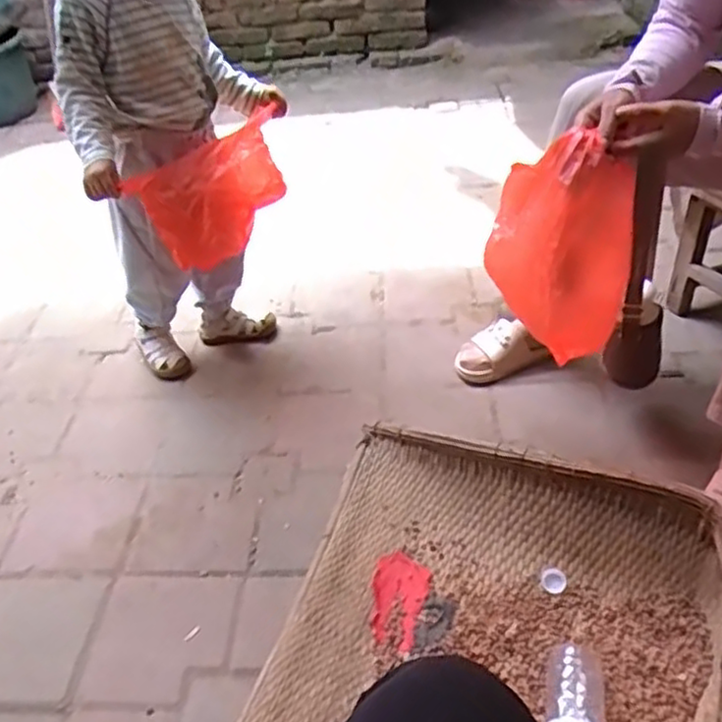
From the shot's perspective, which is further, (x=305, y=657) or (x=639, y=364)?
(x=639, y=364)

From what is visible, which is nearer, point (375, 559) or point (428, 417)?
point (375, 559)

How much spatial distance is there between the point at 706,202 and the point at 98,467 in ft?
4.01

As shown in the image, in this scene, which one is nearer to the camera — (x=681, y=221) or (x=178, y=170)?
(x=178, y=170)

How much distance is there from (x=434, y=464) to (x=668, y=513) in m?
0.34

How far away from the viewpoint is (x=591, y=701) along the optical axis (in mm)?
844

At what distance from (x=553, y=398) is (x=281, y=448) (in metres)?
0.51

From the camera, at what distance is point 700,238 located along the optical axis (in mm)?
1409

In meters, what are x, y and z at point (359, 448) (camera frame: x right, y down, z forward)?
(-0.004, 0.145, 1.168)

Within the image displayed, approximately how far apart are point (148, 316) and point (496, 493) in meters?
0.82

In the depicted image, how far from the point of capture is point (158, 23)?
1.18 meters

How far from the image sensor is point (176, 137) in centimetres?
124.5

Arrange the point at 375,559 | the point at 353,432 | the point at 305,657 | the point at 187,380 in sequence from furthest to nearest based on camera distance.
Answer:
the point at 187,380, the point at 353,432, the point at 375,559, the point at 305,657

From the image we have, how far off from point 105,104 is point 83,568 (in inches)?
30.04

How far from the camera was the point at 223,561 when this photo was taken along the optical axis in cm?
110.0

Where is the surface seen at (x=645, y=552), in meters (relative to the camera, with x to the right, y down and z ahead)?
(0.387, 0.260, 0.964)

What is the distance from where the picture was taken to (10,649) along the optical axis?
1.00 metres

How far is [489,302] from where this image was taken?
1601 mm

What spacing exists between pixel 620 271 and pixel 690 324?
0.60 m

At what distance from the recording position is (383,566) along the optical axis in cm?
102.6

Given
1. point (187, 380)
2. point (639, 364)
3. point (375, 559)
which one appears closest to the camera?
point (375, 559)

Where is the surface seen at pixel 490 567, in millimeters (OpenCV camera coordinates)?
(186, 297, 1016)

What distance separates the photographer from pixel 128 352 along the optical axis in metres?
1.54
